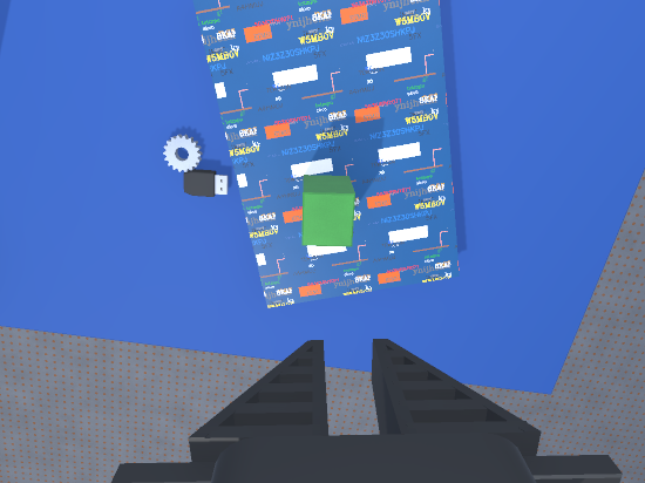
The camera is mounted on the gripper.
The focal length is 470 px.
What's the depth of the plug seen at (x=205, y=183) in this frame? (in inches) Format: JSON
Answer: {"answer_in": 13.4}
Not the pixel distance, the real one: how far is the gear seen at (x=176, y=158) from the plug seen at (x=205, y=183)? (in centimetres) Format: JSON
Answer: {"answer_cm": 2.7}
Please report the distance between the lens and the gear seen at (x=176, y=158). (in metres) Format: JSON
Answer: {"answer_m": 0.336}
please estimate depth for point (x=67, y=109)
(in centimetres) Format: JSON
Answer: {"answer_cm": 32.9}
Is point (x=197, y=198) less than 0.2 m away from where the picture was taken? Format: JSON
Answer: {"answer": false}
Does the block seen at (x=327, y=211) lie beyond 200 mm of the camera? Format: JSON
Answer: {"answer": true}
